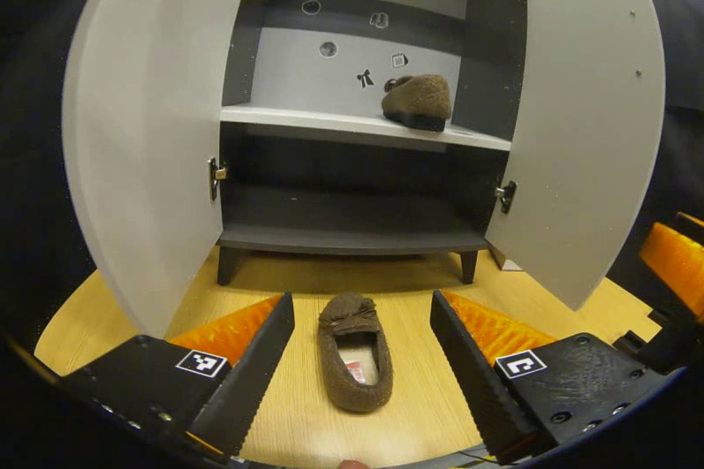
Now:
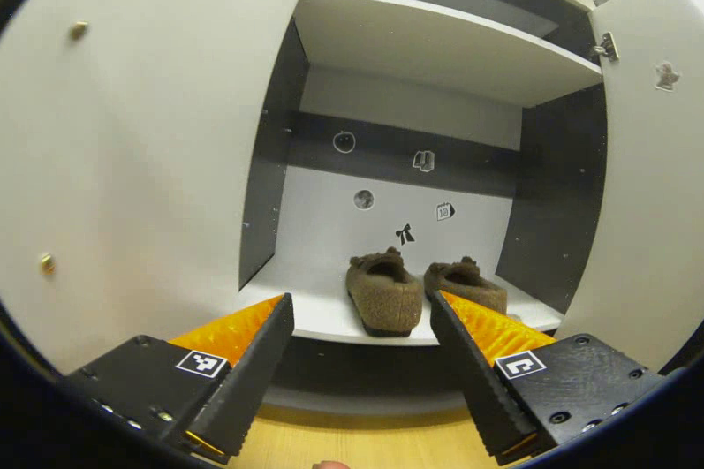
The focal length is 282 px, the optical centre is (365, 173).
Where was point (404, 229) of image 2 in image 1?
[364, 74]
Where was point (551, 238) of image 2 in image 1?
[487, 76]
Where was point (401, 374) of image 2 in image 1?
[366, 203]
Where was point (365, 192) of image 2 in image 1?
[329, 43]
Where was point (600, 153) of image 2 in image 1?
[519, 8]
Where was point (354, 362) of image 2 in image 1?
[324, 195]
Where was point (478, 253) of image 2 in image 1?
hidden
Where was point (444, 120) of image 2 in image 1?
out of view
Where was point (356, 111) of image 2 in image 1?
out of view
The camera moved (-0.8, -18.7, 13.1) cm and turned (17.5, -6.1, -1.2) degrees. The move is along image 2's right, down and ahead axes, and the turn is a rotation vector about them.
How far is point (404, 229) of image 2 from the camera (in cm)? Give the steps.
Match in image 1: (364, 74)
Lens distortion: too large to triangulate
Depth ≈ 53.8 cm
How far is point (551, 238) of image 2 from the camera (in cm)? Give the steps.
Match in image 1: (487, 76)
Lens distortion: too large to triangulate
Depth ≈ 39.8 cm
